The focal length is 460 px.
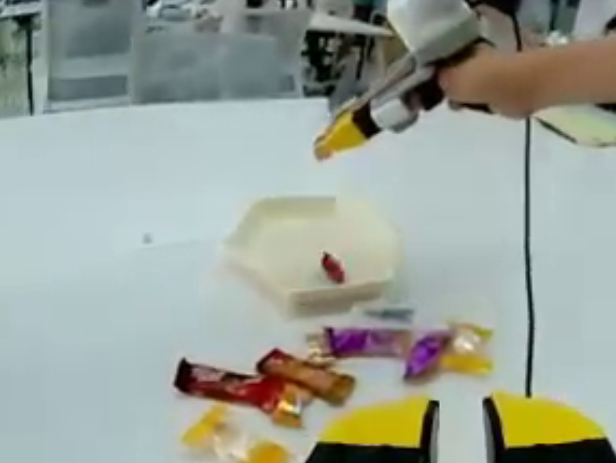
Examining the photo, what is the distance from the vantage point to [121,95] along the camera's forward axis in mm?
1877

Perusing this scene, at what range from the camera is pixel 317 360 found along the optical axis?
16.57 inches

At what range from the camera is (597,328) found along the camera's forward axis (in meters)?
0.464

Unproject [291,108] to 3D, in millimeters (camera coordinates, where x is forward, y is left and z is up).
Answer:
(1118, 48, 301)

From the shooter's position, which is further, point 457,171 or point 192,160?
point 457,171

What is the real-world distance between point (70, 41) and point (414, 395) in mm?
1961

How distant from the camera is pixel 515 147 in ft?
3.396

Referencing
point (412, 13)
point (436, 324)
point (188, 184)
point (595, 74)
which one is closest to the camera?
point (595, 74)

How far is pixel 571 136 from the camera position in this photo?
116.8cm

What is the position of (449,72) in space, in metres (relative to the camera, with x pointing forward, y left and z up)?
(0.357, -0.116, 0.136)

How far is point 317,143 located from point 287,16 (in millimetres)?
2142

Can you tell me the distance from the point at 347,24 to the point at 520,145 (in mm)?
2379

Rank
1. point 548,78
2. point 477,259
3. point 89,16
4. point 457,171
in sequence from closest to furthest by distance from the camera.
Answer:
point 548,78 → point 477,259 → point 457,171 → point 89,16

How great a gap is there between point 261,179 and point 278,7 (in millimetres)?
1880

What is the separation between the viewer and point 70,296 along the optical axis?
0.469 m

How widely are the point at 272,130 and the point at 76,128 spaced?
1.467ft

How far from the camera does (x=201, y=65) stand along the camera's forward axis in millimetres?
1157

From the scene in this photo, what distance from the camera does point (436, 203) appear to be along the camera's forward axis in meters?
0.732

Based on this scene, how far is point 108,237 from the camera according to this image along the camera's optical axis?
0.571m

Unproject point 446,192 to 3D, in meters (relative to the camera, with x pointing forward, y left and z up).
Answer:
(0.774, -0.243, 0.068)

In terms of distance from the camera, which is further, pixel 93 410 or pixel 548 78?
pixel 93 410

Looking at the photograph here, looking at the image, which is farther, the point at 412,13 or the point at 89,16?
the point at 89,16

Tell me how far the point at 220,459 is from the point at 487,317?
0.332 metres
